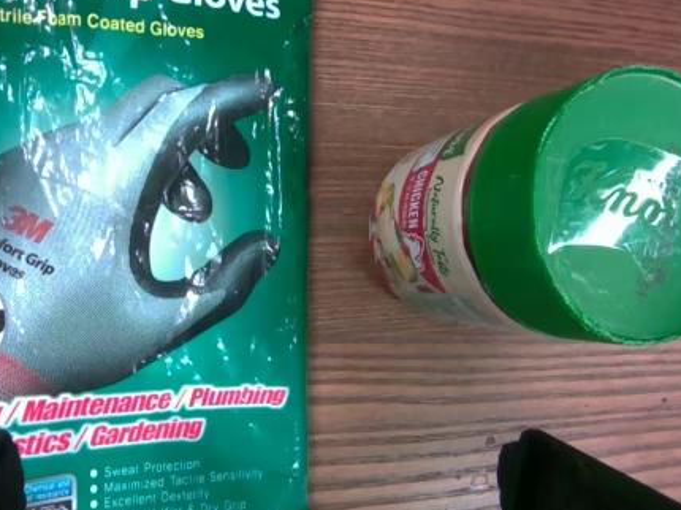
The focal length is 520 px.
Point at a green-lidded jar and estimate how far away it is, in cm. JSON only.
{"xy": [561, 220], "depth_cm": 11.5}
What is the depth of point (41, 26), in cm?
15.0
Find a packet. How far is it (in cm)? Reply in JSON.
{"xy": [89, 114], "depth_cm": 15.4}
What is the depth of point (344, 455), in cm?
19.2
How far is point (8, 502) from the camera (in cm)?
9.2
